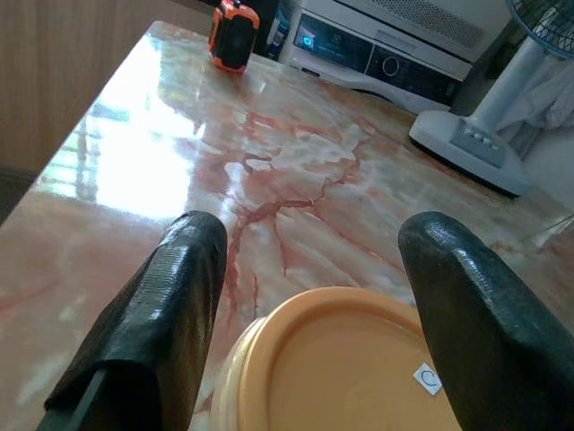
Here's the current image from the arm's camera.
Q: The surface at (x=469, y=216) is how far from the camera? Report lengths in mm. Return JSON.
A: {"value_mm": 462}
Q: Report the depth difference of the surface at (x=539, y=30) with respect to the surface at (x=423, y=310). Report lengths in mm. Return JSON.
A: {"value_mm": 440}
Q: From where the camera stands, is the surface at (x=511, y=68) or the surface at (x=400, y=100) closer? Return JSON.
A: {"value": "surface at (x=511, y=68)"}
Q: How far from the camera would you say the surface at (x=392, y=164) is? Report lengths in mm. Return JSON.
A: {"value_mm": 504}
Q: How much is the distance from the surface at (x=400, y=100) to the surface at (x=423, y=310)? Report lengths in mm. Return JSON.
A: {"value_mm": 867}
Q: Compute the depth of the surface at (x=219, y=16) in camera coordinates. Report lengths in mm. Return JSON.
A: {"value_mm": 508}
